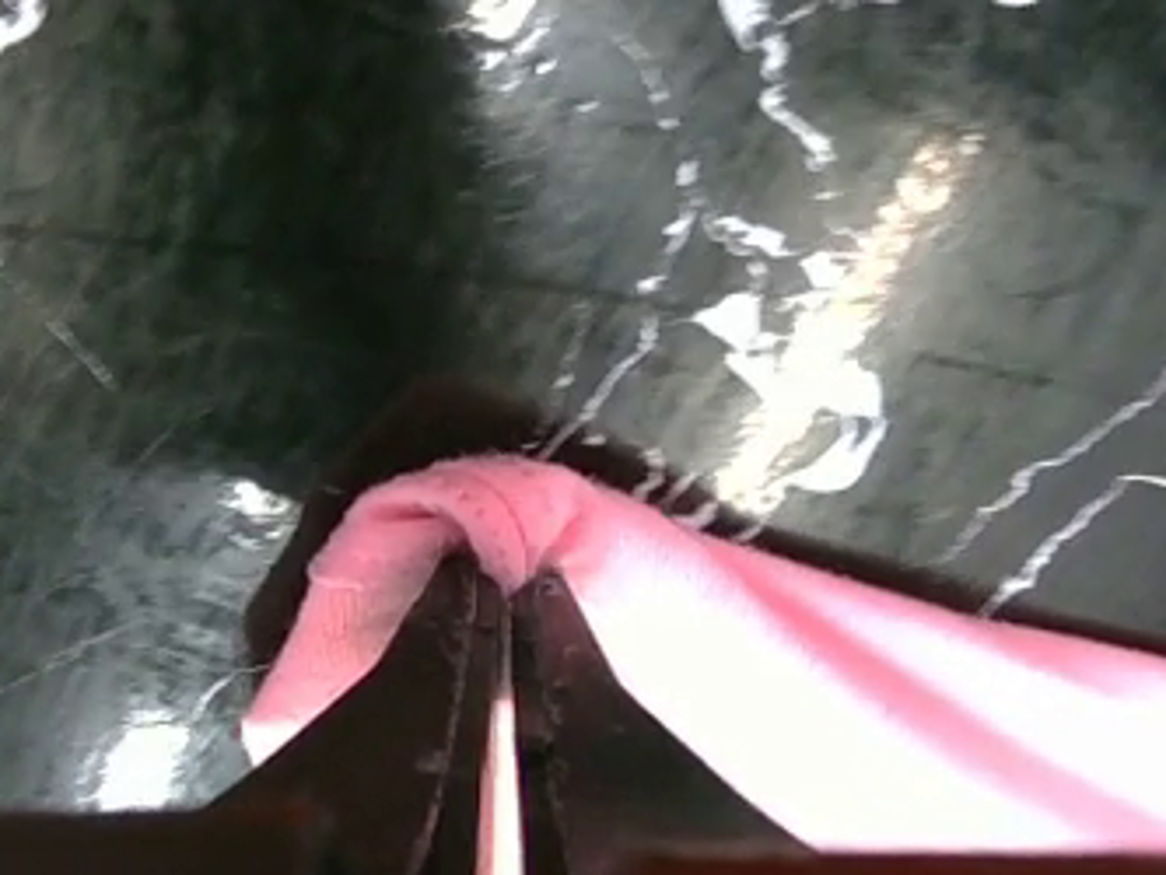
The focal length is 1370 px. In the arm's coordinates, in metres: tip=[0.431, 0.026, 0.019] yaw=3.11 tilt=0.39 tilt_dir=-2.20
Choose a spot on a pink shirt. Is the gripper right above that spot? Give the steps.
Pink shirt: at (943, 705)
Spot straight below the gripper: (499, 565)
Error right in the picture ≈ 0.058 m
Error up in the picture ≈ -0.028 m
Picture right, in the arm's axes = (cos(yaw), sin(yaw)) = (cos(3.11), sin(3.11)) = (-1.000, 0.032)
Picture up, in the arm's axes = (-sin(yaw), cos(yaw)) = (-0.032, -1.000)
Move = error right × picture right + error up × picture up = 0.058 × (-1.000, 0.032) + (-0.028) × (-0.032, -1.000) = (-0.057, 0.030) m
Target = tip + move = (0.431, 0.026) + (-0.057, 0.030) = (0.374, 0.056) m
Length of the move = √((-0.057)² + 0.030²) = 0.064 m
Lined up (within 0.02 m)? 0.064 ≥ 0.02, so no
